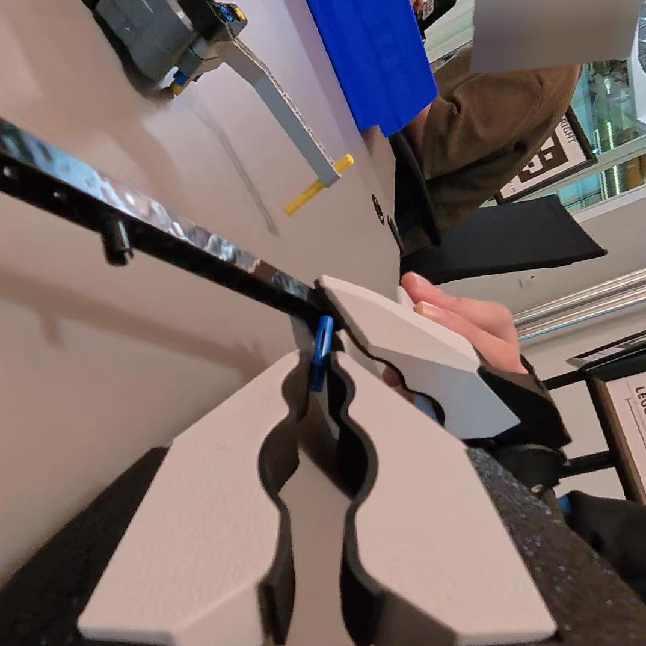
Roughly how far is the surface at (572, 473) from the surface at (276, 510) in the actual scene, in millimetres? About 728mm apart.
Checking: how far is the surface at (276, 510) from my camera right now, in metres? I'd say 0.077m.
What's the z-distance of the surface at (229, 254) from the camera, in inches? That's 4.8in.
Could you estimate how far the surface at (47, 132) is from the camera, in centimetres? It's 14.1cm away.
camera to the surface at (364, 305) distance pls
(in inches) Looks like 6.3in.
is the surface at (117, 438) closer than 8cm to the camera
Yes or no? No
